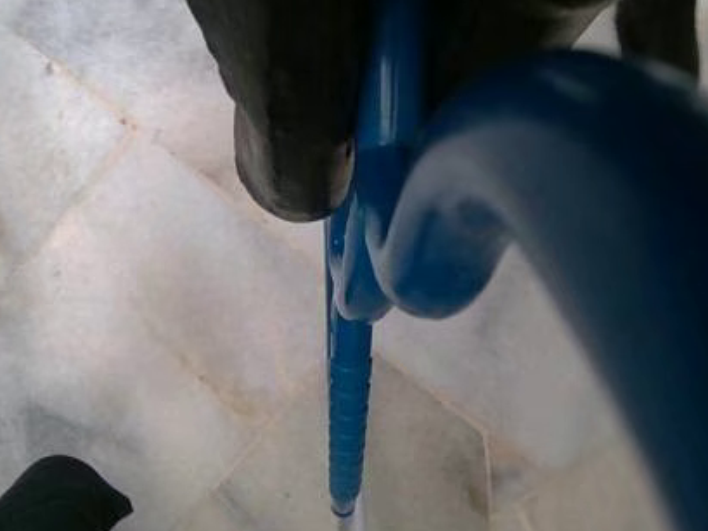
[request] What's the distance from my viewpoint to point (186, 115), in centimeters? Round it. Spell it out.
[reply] sixty centimetres
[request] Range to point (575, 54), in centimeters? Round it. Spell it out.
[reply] seven centimetres
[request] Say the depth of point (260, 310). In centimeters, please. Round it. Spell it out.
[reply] sixty-three centimetres
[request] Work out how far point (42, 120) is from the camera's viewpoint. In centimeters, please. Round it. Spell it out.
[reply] sixty centimetres
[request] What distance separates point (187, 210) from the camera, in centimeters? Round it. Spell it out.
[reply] sixty-two centimetres
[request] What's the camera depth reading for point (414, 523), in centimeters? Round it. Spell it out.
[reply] sixty-seven centimetres
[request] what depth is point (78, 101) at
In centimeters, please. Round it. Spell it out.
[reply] sixty centimetres
